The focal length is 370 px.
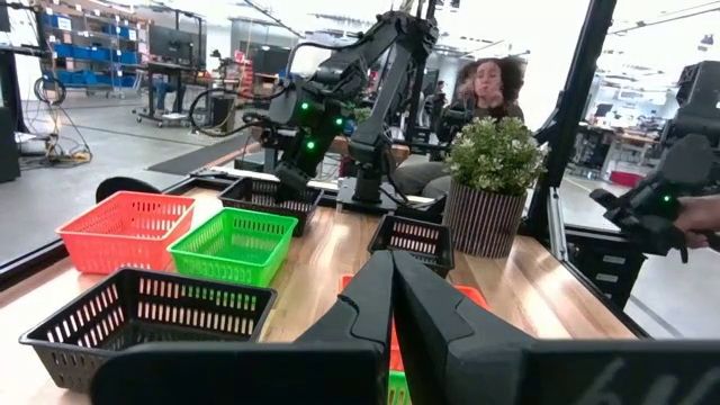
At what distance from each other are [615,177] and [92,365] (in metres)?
5.43

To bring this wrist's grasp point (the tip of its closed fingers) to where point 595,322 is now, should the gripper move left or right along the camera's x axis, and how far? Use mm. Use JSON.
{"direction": "right", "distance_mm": 303}

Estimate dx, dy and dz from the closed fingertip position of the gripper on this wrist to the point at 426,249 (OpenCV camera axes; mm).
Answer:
(98, 54, 502)

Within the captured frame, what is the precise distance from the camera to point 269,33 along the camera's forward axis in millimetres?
4428

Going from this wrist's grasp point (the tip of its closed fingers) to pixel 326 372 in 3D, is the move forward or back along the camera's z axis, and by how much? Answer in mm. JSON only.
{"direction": "back", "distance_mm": 75}

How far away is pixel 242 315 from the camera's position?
1.177 ft

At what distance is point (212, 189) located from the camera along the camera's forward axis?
777mm

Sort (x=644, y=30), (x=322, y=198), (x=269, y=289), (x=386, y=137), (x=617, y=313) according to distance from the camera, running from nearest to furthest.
1. (x=269, y=289)
2. (x=617, y=313)
3. (x=386, y=137)
4. (x=322, y=198)
5. (x=644, y=30)

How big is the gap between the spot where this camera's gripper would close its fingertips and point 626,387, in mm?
75

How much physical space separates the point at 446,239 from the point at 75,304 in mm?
470

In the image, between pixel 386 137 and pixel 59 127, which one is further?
pixel 59 127

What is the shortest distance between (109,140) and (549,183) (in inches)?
192.09

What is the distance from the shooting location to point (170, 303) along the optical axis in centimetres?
35.9

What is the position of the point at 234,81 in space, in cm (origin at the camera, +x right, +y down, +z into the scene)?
(-163.6, -158.6, 464.6)

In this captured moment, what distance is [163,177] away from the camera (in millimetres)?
3263

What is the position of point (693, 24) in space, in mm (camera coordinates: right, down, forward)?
(3357, -1836, 3662)

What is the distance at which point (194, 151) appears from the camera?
13.684 feet

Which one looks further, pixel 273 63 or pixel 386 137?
pixel 273 63

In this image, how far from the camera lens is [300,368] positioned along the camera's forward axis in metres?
0.03

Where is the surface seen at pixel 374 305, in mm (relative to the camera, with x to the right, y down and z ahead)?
(2, 19, 69)

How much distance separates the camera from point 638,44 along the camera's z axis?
389.2cm

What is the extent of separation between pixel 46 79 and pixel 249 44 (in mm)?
2126

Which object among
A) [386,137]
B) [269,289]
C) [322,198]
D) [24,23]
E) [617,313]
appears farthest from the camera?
[24,23]

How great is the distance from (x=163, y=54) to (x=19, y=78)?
1511mm

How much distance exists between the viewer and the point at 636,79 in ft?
12.99

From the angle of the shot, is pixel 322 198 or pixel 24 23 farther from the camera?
pixel 24 23

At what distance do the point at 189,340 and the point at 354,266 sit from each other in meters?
0.25
